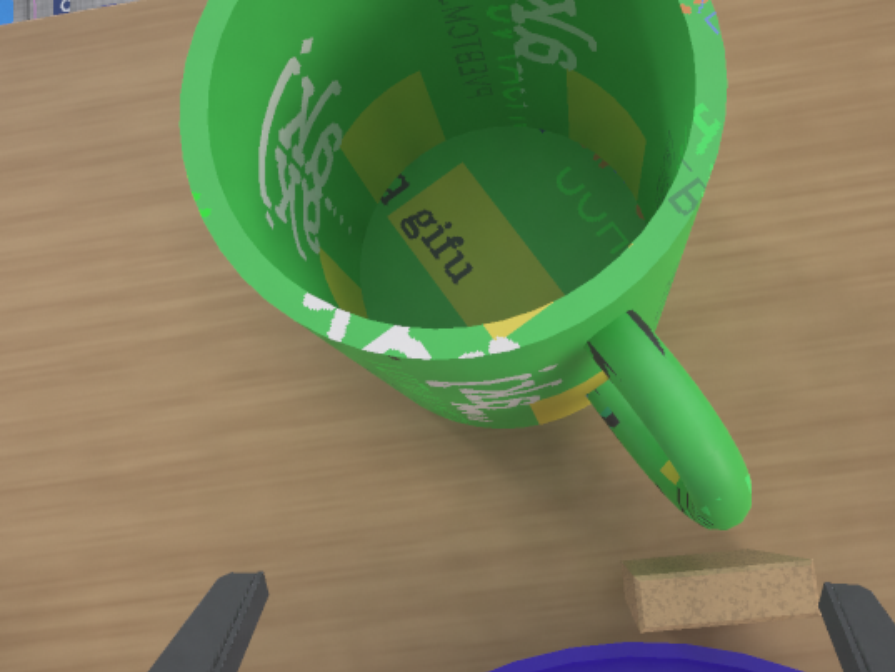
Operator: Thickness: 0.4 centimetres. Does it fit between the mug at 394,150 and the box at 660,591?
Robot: Yes.
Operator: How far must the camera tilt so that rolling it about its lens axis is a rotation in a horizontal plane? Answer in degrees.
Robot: 17
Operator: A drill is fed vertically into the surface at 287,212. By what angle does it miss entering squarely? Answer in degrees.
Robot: 90
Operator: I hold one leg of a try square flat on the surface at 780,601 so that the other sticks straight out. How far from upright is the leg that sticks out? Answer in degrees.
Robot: 0
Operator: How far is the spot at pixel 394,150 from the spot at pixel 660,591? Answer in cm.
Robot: 12.0
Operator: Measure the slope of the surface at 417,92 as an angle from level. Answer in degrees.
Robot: 90
